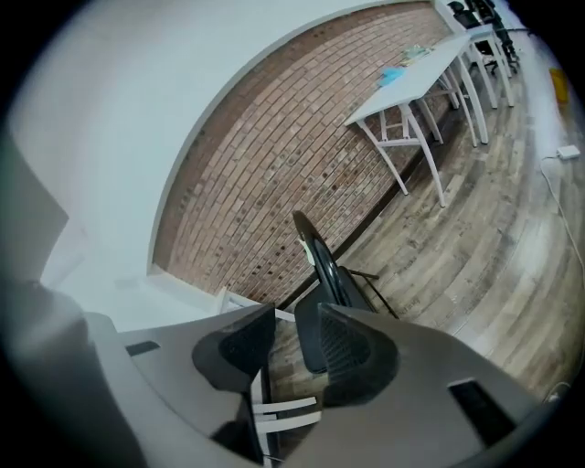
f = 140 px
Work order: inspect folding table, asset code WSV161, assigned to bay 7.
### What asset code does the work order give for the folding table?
The asset code for the folding table is WSV161.

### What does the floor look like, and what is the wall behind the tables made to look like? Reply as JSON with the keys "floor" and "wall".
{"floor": "wood planks", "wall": "brick"}

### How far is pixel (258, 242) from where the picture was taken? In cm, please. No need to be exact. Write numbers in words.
One hundred three centimetres.

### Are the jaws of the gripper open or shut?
The gripper's jaws are open.

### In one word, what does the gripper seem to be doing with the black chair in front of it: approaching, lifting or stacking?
Approaching

